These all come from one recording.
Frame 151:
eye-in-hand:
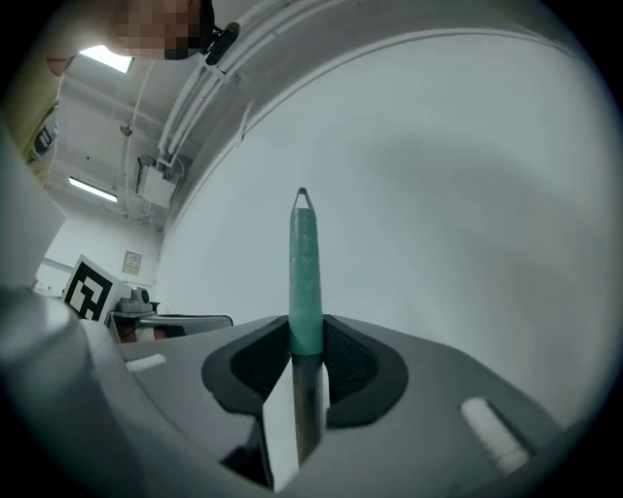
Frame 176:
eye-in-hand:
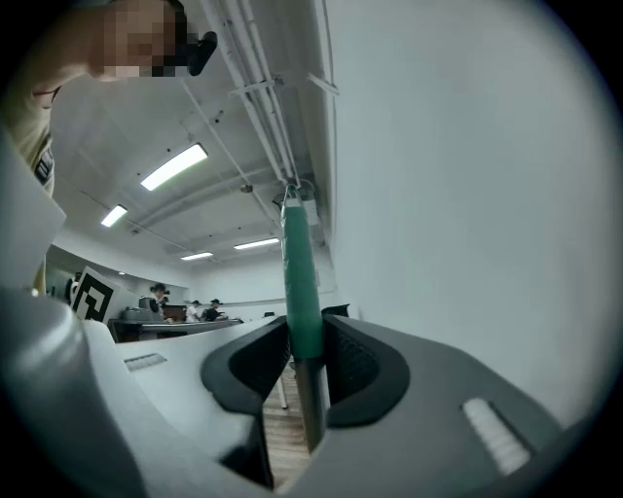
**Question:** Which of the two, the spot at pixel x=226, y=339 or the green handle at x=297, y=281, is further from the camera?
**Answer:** the green handle at x=297, y=281

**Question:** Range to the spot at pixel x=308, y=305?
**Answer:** 9.6 centimeters

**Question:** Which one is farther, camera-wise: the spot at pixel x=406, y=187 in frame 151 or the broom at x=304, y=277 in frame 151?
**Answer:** the spot at pixel x=406, y=187 in frame 151

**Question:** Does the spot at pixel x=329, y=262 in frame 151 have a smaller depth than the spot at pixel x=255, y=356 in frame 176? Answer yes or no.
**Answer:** no

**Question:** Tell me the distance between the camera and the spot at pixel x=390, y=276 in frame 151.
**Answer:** 15.9 centimeters

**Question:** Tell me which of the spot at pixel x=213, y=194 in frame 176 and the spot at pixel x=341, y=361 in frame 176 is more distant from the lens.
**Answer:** the spot at pixel x=213, y=194 in frame 176

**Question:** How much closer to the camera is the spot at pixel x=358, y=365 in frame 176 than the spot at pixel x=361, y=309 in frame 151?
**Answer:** 10.8 centimeters

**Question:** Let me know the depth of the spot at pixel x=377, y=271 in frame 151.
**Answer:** 16.9 centimeters

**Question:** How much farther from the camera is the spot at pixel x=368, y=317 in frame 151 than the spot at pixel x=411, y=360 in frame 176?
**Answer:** 11.7 centimeters

